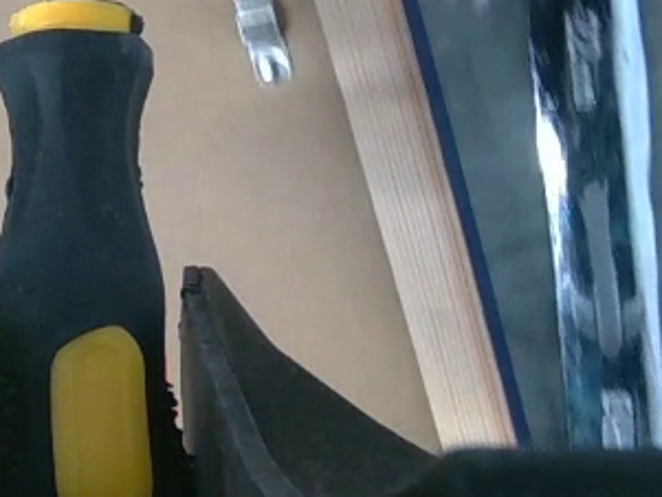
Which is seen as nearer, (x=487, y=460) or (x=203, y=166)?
(x=487, y=460)

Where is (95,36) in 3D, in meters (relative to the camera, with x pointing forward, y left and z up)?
(0.118, 0.030, 0.027)

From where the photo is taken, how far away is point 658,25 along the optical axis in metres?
0.184

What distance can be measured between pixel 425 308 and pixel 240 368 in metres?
0.109

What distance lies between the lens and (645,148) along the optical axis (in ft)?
0.627

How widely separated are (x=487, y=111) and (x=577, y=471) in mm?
165

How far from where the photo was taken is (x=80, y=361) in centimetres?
11.3

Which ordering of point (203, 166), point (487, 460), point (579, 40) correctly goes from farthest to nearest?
1. point (203, 166)
2. point (579, 40)
3. point (487, 460)

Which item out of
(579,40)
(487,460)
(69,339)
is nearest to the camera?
(487,460)

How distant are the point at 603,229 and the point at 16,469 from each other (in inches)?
5.09

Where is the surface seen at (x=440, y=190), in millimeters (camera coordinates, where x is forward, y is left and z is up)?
(196, -20, 12)

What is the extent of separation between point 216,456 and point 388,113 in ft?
0.366

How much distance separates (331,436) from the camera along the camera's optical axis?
0.084 m

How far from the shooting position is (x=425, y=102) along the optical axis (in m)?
0.192

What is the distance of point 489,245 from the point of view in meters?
0.209

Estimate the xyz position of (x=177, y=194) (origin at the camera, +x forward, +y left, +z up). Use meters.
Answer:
(0.217, 0.035, 0.012)

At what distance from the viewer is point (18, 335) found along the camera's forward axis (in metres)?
0.114

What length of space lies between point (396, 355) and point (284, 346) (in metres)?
0.026

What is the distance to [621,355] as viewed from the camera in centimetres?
21.0

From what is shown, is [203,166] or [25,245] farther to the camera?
[203,166]

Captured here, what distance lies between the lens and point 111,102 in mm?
121
